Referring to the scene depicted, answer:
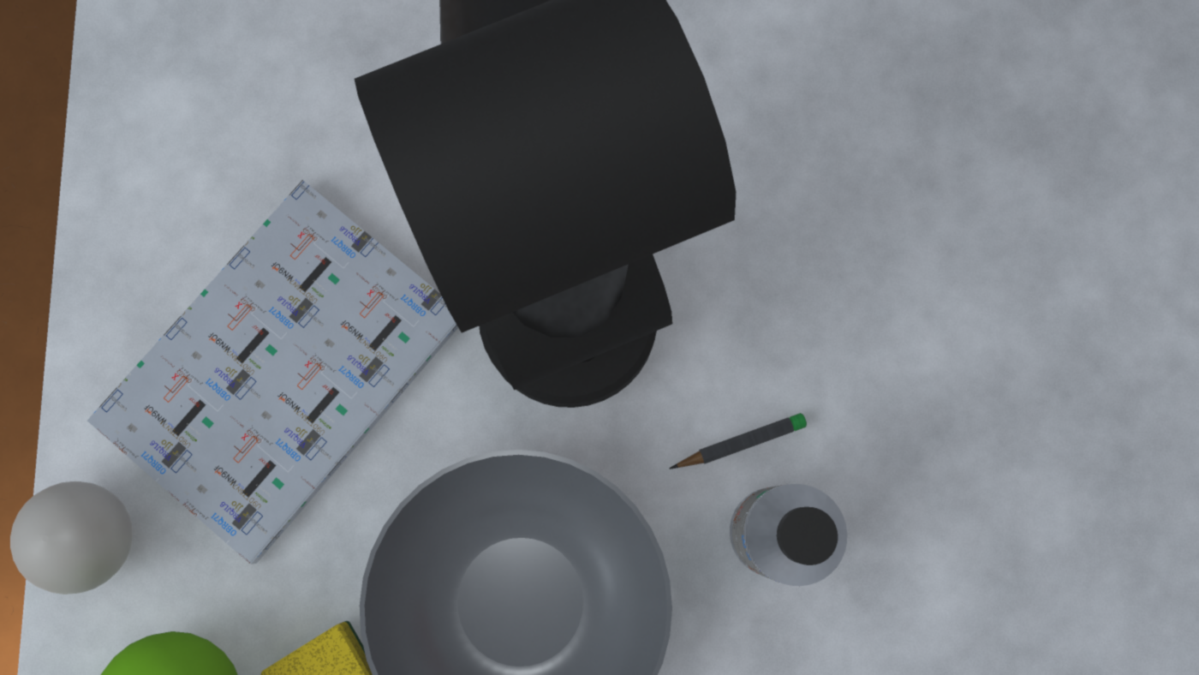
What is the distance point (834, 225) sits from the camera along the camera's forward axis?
741 millimetres

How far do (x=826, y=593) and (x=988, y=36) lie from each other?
0.384m

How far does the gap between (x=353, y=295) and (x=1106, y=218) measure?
0.491 metres

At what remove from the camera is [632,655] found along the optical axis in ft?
2.224

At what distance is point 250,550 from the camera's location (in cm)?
69.8

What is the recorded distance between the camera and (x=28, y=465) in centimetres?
148.9

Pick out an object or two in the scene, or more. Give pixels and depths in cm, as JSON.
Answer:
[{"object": "bottle", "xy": [789, 534], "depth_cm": 58.8}, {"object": "ball", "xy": [71, 537], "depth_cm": 64.9}]

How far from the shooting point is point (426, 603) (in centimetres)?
69.6

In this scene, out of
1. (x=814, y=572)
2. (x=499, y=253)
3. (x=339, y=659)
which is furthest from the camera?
(x=339, y=659)

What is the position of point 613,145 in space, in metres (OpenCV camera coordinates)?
(0.004, -0.054, 0.319)

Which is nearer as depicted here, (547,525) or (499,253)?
(499,253)

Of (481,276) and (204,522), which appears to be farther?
(204,522)

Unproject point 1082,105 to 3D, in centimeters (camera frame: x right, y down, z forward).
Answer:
(32.0, -15.4, 75.3)

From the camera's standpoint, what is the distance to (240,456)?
707 millimetres

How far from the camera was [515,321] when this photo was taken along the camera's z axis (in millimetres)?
571

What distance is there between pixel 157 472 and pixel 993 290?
543 mm

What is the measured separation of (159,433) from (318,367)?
106mm

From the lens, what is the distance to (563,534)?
707 mm
